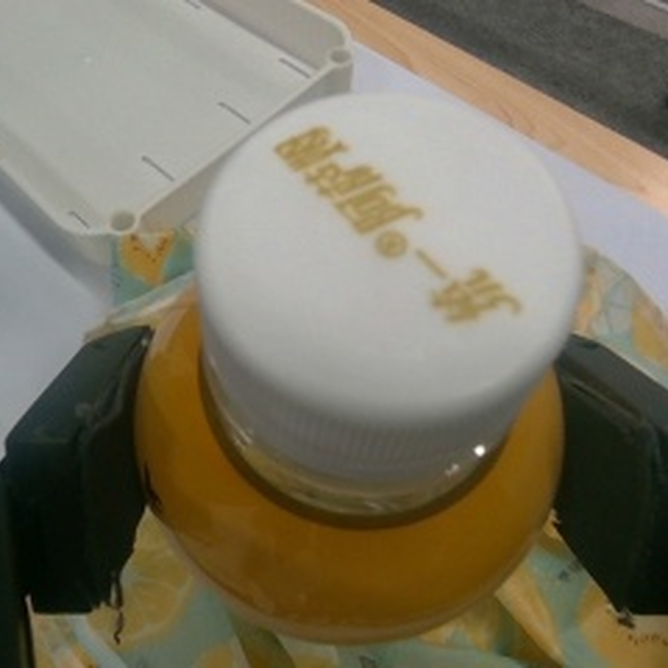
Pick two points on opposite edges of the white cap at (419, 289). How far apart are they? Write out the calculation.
Real size: about 3.3 cm
Opposite edges: (201, 289), (577, 289)
Size in the image = 577 - 201 = 376 px
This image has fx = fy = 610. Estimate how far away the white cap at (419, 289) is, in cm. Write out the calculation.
Depth = focal length * real size / size in the image = 610 * 3.3 / 376 = 5.4 cm
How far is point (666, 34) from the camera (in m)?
1.35
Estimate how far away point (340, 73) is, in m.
0.35
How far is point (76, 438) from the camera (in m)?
0.07
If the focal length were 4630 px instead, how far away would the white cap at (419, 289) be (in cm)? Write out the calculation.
Depth = focal length * real size / size in the image = 4630 * 3.3 / 376 = 40.6 cm
